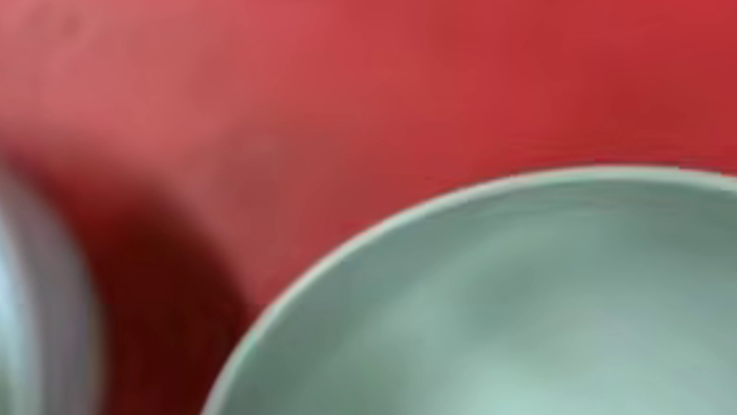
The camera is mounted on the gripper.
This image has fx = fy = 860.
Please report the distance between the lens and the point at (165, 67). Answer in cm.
Somewhere near 18.5 cm.
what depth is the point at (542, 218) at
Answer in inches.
Roughly 6.1 in from the viewpoint.
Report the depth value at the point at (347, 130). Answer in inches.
It's about 6.9 in away.
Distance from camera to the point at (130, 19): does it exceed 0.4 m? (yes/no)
no
